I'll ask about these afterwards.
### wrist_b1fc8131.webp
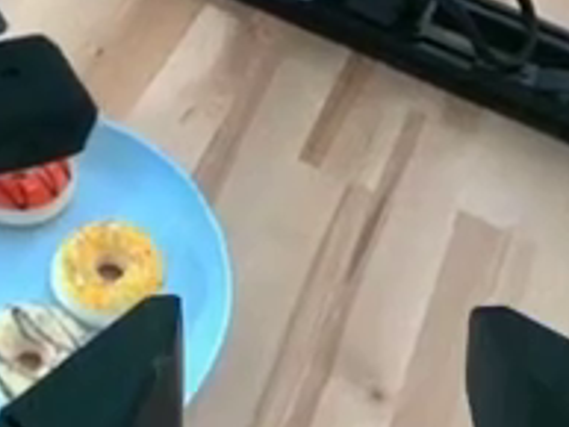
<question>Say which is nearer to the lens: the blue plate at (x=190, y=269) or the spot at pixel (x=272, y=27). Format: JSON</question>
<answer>{"estimate": "blue plate at (x=190, y=269)"}</answer>
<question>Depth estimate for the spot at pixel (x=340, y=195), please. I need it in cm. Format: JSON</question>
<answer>{"estimate_cm": 48.7}</answer>
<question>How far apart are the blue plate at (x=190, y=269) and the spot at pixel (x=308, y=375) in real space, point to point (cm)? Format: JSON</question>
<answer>{"estimate_cm": 7.0}</answer>
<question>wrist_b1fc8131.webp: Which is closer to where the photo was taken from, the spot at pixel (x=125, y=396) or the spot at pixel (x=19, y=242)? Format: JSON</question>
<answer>{"estimate": "spot at pixel (x=125, y=396)"}</answer>
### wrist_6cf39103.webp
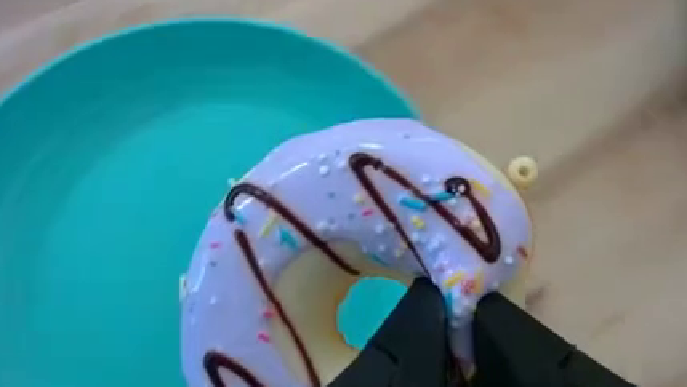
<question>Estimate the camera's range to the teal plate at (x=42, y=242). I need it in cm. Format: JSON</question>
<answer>{"estimate_cm": 22.9}</answer>
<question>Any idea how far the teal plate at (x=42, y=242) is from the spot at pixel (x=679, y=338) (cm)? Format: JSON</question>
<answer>{"estimate_cm": 28.2}</answer>
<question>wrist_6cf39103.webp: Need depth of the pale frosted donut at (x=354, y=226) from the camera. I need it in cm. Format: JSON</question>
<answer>{"estimate_cm": 10.2}</answer>
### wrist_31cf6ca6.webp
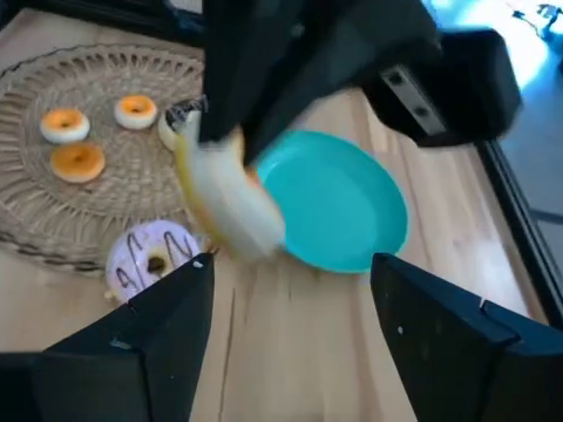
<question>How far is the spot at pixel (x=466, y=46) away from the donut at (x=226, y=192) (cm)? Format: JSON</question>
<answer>{"estimate_cm": 10.1}</answer>
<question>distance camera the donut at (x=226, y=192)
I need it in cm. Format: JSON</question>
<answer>{"estimate_cm": 9.7}</answer>
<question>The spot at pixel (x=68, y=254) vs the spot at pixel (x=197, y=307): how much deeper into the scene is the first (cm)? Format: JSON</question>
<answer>{"estimate_cm": 24.8}</answer>
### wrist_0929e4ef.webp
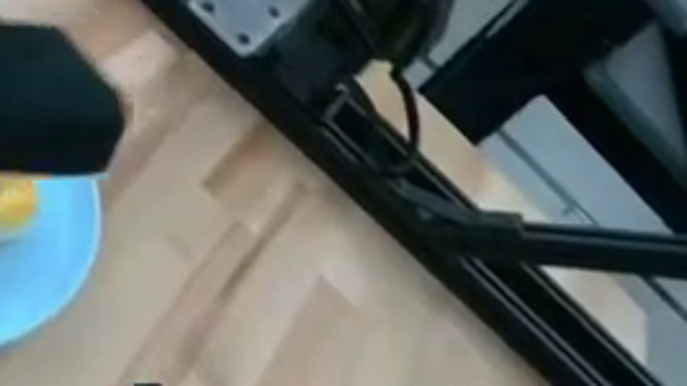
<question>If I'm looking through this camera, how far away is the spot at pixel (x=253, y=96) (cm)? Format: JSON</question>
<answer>{"estimate_cm": 54.5}</answer>
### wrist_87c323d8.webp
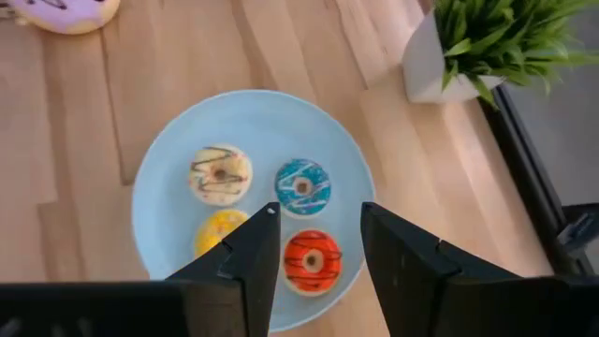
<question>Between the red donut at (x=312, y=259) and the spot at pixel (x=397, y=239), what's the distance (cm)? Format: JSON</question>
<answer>{"estimate_cm": 16.3}</answer>
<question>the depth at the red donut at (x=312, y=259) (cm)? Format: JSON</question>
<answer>{"estimate_cm": 23.1}</answer>
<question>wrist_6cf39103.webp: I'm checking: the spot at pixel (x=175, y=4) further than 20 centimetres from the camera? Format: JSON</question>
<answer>{"estimate": true}</answer>
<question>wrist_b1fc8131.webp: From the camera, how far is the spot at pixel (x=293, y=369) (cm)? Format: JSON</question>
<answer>{"estimate_cm": 42.1}</answer>
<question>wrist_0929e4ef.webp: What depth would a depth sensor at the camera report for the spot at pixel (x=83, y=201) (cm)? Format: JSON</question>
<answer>{"estimate_cm": 38.8}</answer>
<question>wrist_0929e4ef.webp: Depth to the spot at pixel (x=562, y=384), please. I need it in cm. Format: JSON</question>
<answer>{"estimate_cm": 58.7}</answer>
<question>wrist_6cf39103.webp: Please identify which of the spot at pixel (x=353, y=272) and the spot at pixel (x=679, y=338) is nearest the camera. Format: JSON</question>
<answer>{"estimate": "spot at pixel (x=353, y=272)"}</answer>
